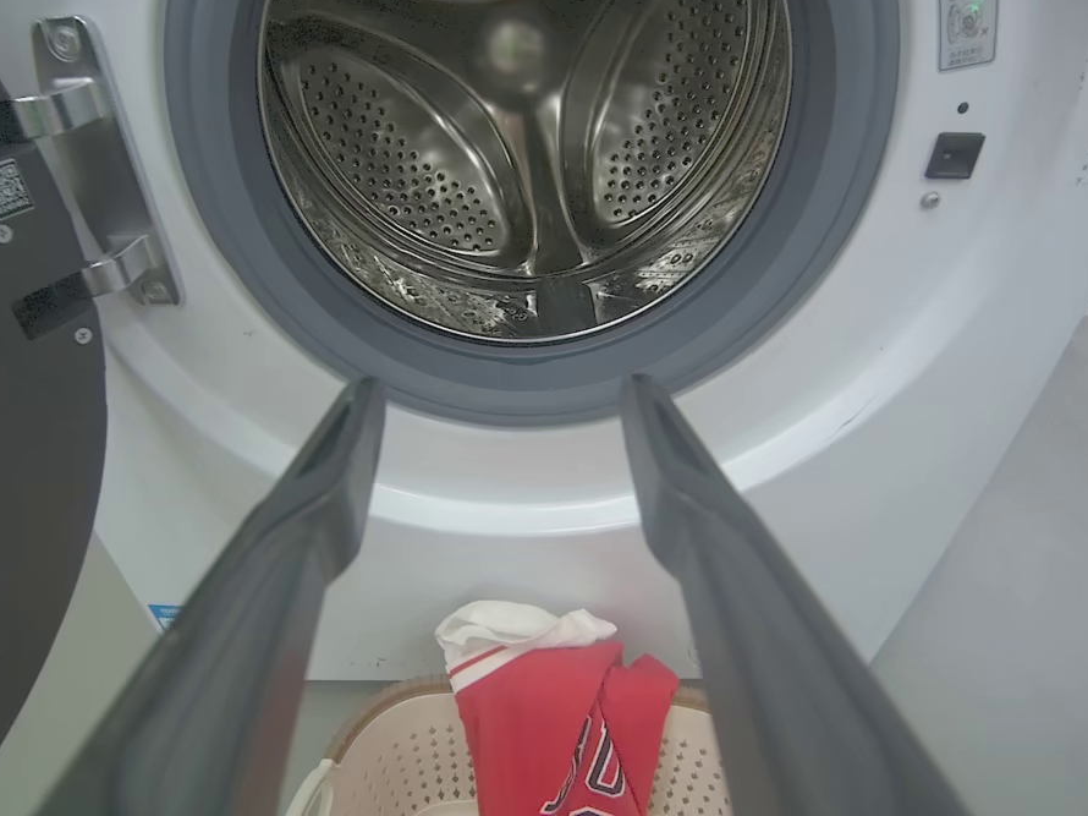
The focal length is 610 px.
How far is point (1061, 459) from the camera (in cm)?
78.1
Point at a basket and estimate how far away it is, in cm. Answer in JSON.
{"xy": [395, 771], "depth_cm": 43.2}
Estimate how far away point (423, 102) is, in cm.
63.1
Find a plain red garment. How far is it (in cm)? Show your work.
Location: (562, 713)
Endpoints: (465, 729), (663, 729)
Size in pixels = 663 − 465 = 198 px
Actual size ≈ 13.2 cm
Depth = focal length × actual size ÷ size in pixels = 610 × 13.2 ÷ 198 = 40.7 cm
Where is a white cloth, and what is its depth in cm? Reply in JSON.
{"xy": [493, 630], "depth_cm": 41.3}
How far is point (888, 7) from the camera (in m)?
0.252
